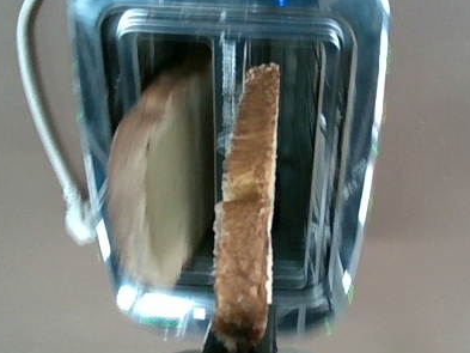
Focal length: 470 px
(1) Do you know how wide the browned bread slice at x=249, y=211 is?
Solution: It measures about 1.7 cm.
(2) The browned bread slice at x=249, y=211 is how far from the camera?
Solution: That's 13.2 cm.
